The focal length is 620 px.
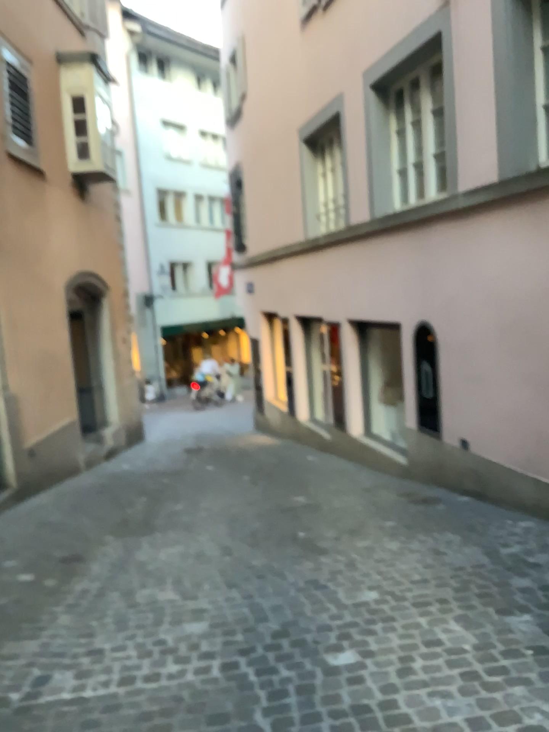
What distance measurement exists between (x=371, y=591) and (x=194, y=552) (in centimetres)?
154

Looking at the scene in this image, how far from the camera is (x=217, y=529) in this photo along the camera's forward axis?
4941 millimetres

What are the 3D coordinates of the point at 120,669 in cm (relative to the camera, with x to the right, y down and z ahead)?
(-69, 140, 279)

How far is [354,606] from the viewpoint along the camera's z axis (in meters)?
3.16

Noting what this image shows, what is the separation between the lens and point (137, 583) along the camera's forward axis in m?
3.89

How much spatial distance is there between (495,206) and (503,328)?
904mm

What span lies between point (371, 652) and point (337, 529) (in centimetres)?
197

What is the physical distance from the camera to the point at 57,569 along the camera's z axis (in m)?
4.28

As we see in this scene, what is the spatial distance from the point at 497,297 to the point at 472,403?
879 mm

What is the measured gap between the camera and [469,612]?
2.93 m

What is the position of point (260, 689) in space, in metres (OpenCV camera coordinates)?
(-0.05, 1.32, 2.47)

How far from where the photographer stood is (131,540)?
483 centimetres

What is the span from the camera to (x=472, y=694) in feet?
7.37

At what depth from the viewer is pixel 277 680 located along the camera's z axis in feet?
8.25

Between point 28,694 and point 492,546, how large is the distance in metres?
2.73

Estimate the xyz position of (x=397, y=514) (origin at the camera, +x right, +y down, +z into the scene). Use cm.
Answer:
(97, 123, 484)

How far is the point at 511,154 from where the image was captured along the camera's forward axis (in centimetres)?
434
